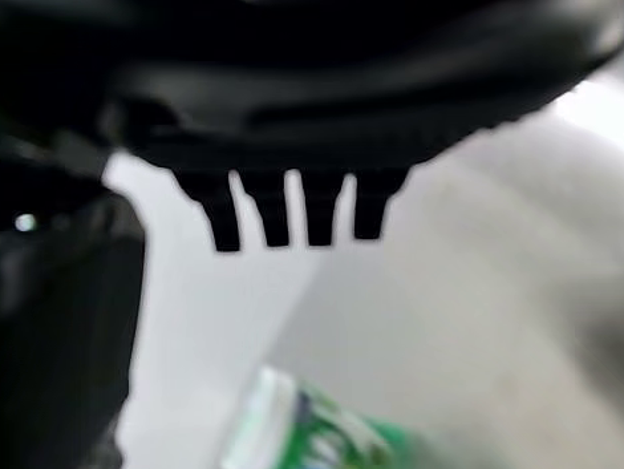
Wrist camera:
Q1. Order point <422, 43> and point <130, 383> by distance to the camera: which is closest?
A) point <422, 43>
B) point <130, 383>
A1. A

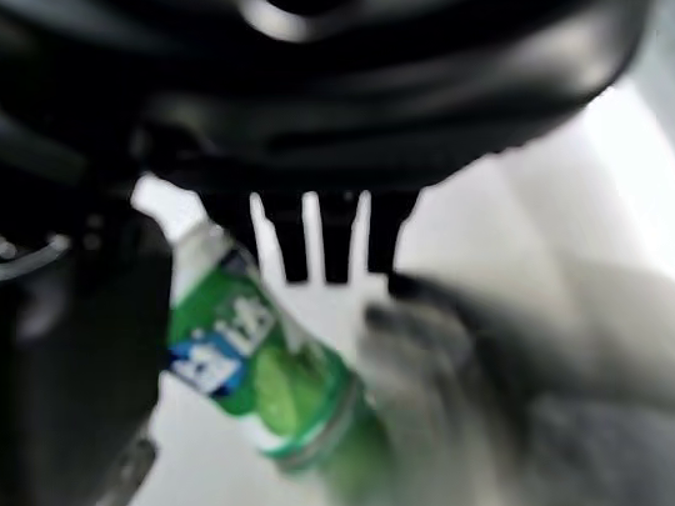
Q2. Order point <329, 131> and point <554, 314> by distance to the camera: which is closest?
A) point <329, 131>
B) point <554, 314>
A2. A

